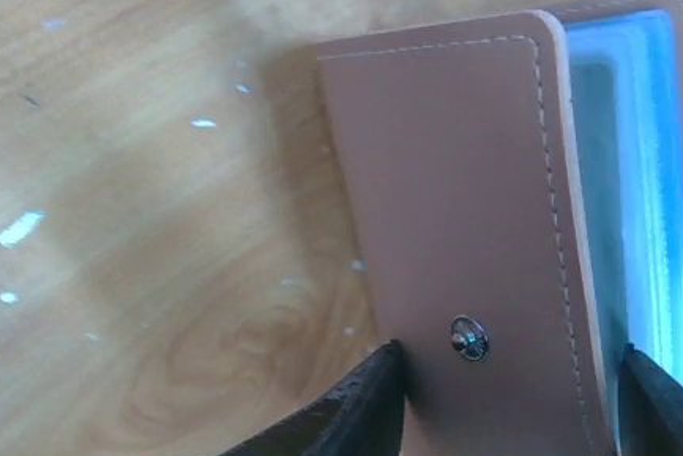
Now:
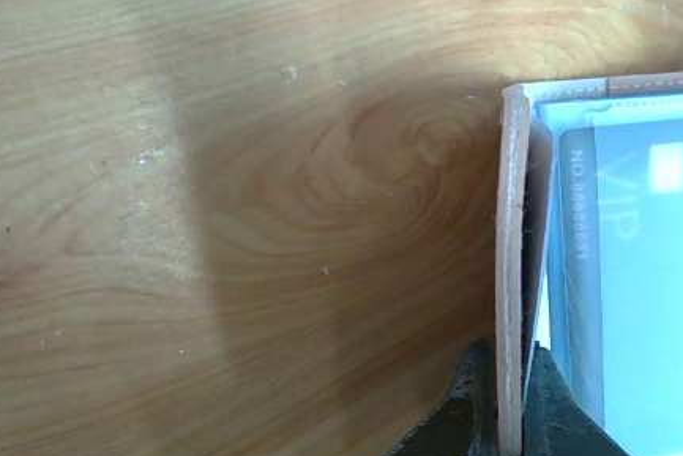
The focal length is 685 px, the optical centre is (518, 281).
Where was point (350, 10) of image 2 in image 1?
[132, 265]
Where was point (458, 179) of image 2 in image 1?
[294, 353]
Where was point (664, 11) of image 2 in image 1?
hidden
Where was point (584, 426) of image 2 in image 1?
on the gripper
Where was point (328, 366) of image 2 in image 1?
out of view
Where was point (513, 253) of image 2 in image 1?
moved
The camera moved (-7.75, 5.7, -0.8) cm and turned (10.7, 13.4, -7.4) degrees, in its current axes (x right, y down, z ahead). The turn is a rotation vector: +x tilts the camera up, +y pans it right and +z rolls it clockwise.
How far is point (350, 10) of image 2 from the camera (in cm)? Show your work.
In image 1: (132, 265)
Lens distortion: small
Corrected for the turn = (132, 265) rotated by (-10.7, -13.4, 7.4) degrees = (-122, 332)
Parallax in x = -122 - 350 = -472 px
Pixels from centre = -122 - 518 = -640 px
Depth = (focal length · move right - pixels from centre · move ahead) / parallax = (685 · (-7.75) - (-640) · (-0.8)) / (-472) = (-5308.75 - 512) / (-472) = -5820.75 / (-472) = 12.3 cm
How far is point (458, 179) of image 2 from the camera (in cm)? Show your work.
In image 1: (294, 353)
Lens distortion: small
Corrected for the turn = (294, 353) rotated by (-10.7, -13.4, 7.4) degrees = (67, 457)
Parallax in x = 67 - 458 = -391 px
Pixels from centre = 67 - 518 = -451 px
Depth = (focal length · move right - pixels from centre · move ahead) / parallax = (685 · (-7.75) - (-451) · (-0.8)) / (-391) = (-5308.75 - 360.8) / (-391) = -5669.55 / (-391) = 14.5 cm
